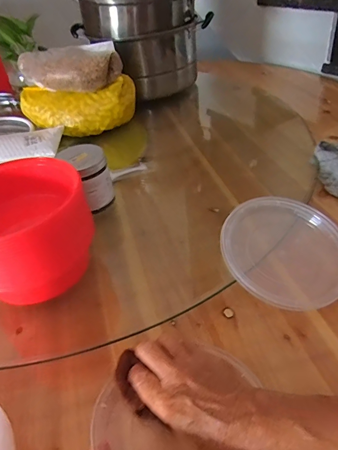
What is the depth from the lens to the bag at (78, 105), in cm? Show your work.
Edges: (22, 113), (135, 98)
Actual size across the view ≈ 26.0 cm
Apparent size = √((135 - 22)² + (113 - 98)²) = 114 px
Focal length ≈ 350 px
Distance = focal length · actual size / apparent size = 350 · 26.0 / 114 = 79.8 cm
